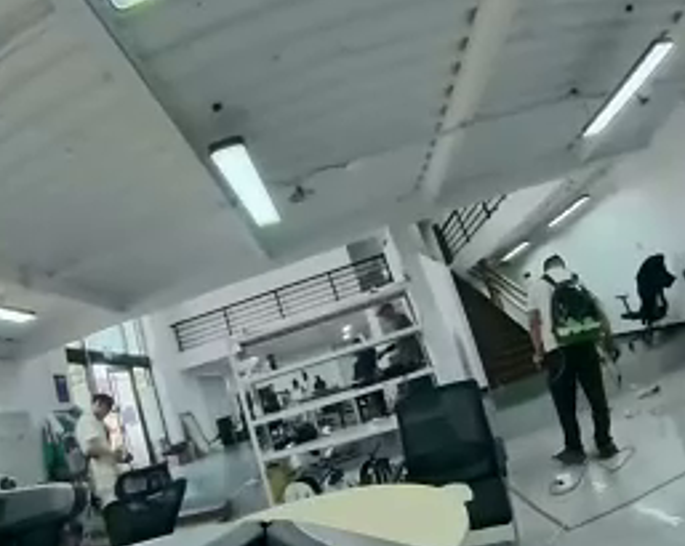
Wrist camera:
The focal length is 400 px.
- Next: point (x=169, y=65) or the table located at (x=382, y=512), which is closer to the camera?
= table located at (x=382, y=512)
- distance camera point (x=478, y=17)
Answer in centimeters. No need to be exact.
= 224
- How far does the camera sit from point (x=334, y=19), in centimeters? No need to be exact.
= 199
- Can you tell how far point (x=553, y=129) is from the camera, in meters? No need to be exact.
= 4.09
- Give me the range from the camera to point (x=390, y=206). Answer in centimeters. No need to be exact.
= 456
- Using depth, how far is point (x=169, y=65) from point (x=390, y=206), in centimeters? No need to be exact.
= 307
